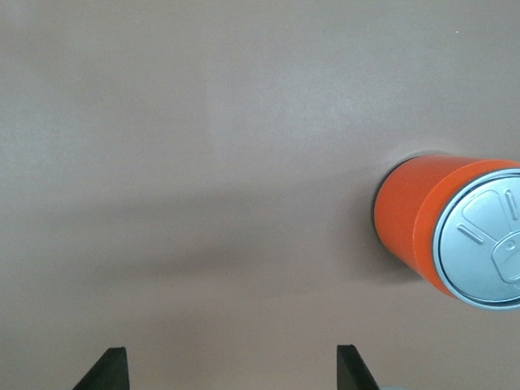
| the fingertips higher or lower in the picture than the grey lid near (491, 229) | lower |
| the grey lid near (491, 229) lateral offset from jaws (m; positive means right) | 0.28 |
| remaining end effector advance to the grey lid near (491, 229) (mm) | 234 |
